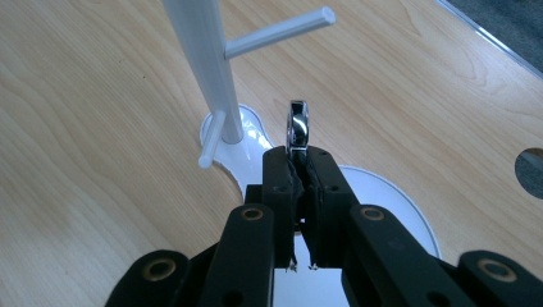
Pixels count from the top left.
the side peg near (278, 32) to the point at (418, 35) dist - 24.3 cm
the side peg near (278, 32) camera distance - 12.2 cm
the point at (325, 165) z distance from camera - 9.6 cm
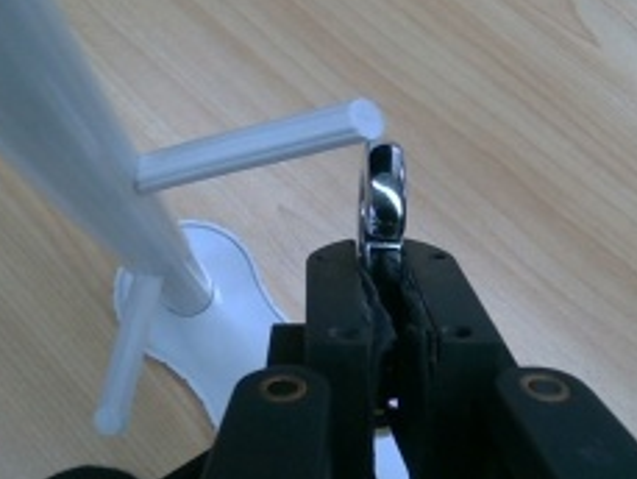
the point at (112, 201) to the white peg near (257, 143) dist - 3.6 cm
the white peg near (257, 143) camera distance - 11.4 cm
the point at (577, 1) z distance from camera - 29.9 cm
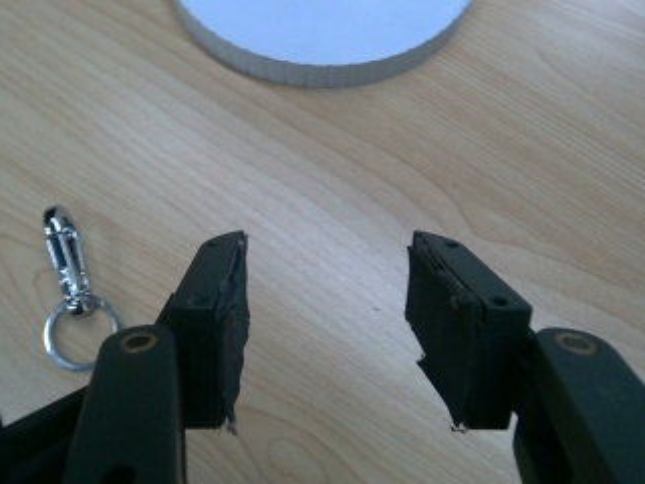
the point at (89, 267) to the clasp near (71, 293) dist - 1.8 cm
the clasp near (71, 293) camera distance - 16.4 cm
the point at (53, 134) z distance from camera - 19.9 cm
